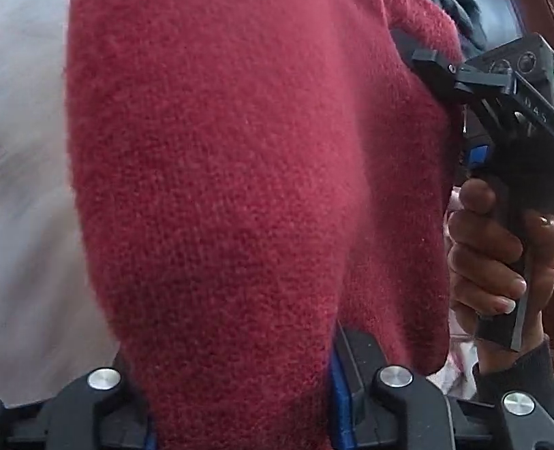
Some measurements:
is the spot at (459, 367) nearer to camera compared to the spot at (157, 69)
Return a boolean. Answer: false
is the spot at (112, 141) nearer to camera compared to the spot at (61, 250)
Return a boolean. Answer: true
is the spot at (32, 303) nearer to camera compared to the spot at (183, 62)
Return a boolean. Answer: false
Kindly provide the distance between the spot at (157, 69) and the spot at (144, 105). Answer: It's about 1.0 cm.
How far is the spot at (112, 141) located from the spot at (61, 250)? Answer: I'd say 12.7 cm.
What distance is the spot at (144, 105) from the camera at? Answer: Approximately 9.4 cm.
If I drew a straight line from the spot at (459, 367) to the spot at (183, 62), how long would it be? Answer: Around 83.5 cm, point to point.
